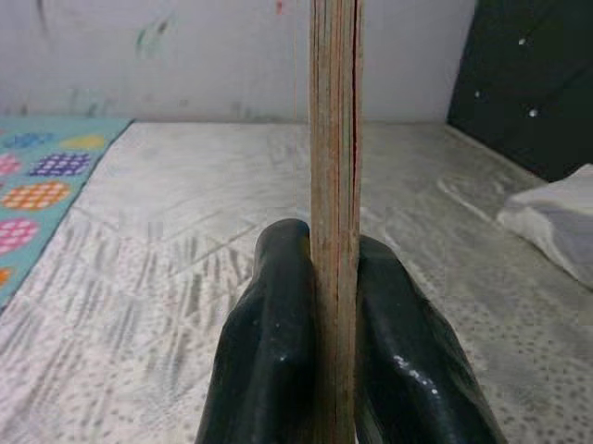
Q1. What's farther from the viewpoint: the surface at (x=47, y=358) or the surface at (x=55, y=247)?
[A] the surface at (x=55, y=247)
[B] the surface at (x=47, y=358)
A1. A

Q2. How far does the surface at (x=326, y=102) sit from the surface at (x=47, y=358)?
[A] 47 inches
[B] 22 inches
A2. B

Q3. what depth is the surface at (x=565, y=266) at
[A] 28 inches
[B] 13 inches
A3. A

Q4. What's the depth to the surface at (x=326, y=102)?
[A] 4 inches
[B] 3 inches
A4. B

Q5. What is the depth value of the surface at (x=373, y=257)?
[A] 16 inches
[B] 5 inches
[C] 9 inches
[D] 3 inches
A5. D

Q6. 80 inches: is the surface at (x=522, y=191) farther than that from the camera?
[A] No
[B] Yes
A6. A

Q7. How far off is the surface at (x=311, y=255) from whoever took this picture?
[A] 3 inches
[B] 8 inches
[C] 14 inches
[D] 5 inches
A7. A

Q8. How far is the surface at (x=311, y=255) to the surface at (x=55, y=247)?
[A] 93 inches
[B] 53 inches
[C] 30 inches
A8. C

